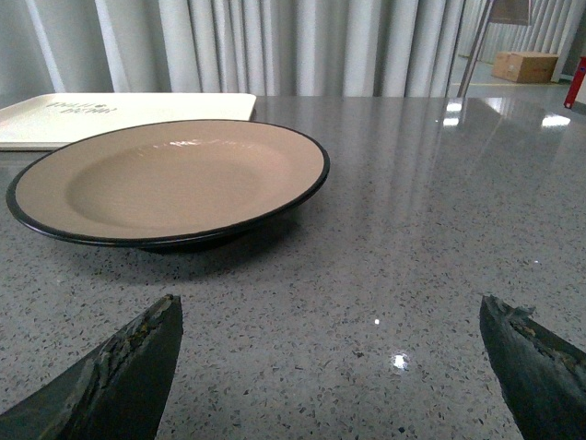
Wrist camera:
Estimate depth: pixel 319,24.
roughly 65 centimeters
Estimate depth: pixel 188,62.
roughly 68 centimeters
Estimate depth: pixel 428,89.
roughly 72 centimeters
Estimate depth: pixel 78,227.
roughly 21 centimeters
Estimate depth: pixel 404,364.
roughly 18 centimeters
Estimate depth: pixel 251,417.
roughly 15 centimeters
